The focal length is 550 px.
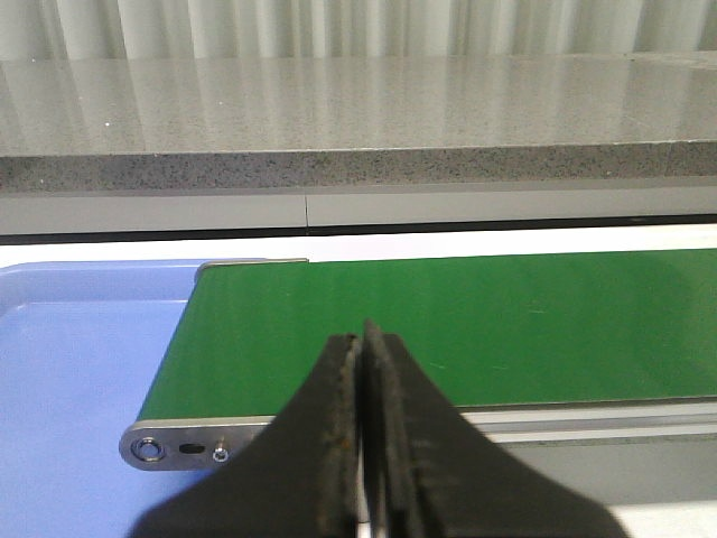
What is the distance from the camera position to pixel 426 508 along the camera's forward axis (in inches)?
2.43

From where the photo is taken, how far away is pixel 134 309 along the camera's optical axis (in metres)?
0.458

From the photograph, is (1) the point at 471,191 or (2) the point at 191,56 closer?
(1) the point at 471,191

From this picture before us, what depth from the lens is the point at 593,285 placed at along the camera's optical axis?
0.361 metres

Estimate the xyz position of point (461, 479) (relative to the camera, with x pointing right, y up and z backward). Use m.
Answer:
(0.012, -0.028, -0.065)

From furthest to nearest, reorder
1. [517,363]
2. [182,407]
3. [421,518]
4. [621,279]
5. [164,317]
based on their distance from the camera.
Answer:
[164,317], [621,279], [517,363], [182,407], [421,518]

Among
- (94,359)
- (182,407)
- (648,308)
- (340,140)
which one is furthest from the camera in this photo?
(340,140)

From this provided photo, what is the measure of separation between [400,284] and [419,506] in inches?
11.97

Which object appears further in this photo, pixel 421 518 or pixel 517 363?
pixel 517 363

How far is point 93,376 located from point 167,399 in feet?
0.477

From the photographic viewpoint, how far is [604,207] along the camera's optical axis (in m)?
0.598

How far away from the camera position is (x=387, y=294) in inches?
14.06

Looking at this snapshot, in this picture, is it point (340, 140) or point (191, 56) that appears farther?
point (191, 56)

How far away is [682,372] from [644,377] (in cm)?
2.1

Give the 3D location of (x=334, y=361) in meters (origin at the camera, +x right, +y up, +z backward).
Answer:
(-0.005, -0.022, -0.103)

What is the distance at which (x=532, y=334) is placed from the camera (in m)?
0.315

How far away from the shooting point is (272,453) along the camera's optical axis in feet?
0.234

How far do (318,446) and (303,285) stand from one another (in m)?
0.297

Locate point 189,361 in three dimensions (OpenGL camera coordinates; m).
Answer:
(-0.092, -0.064, -0.301)

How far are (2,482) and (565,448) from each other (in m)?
0.308

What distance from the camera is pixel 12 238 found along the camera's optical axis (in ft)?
1.904

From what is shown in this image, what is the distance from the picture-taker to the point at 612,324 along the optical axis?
1.059 feet

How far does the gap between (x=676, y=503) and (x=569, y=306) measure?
12.2 cm
